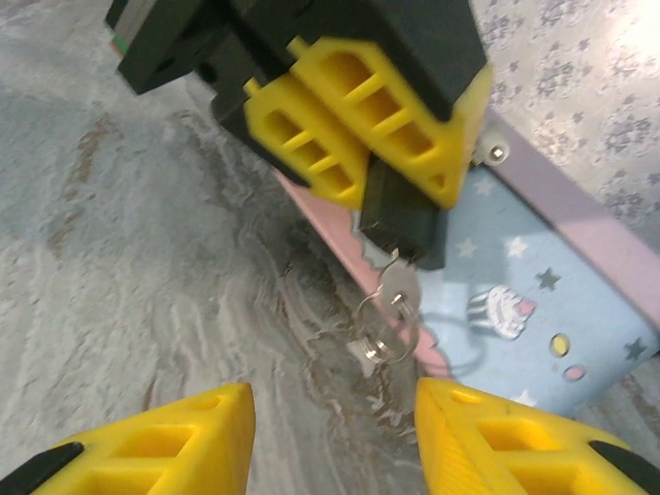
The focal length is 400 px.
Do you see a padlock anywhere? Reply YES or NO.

YES.

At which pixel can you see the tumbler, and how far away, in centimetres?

No tumbler visible.

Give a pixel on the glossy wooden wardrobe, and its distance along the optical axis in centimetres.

No glossy wooden wardrobe in view.

